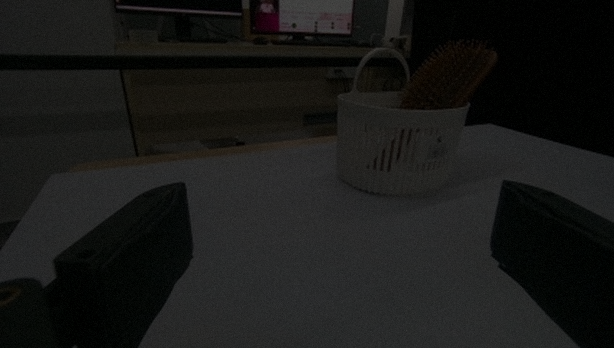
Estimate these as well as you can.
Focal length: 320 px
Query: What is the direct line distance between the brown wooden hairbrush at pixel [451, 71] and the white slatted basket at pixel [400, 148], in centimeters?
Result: Approx. 14.1 cm
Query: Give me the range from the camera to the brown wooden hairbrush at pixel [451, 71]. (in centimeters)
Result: Approx. 39.1 cm
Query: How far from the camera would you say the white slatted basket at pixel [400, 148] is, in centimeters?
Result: Approx. 33.5 cm
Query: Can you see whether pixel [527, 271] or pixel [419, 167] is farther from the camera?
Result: Pixel [419, 167]
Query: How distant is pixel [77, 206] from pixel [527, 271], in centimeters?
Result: Approx. 37.7 cm
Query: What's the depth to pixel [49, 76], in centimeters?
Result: Approx. 111.7 cm
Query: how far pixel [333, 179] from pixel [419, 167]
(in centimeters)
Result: Approx. 10.7 cm
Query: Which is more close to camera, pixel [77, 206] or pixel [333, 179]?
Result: Pixel [77, 206]
